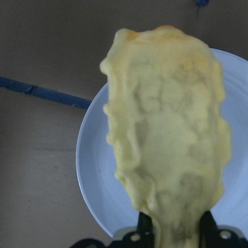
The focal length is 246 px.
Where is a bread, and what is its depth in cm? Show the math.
Location: (167, 143)
Opposite edges: (113, 146), (230, 132)
Apparent size = √((230 − 113)² + (146 − 132)²) = 118 px
Actual size ≈ 6.2 cm
Depth = focal length × actual size ÷ apparent size = 246 × 6.2 ÷ 118 = 12.9 cm
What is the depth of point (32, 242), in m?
0.256
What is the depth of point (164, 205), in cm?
12.0
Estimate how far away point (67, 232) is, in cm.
25.4
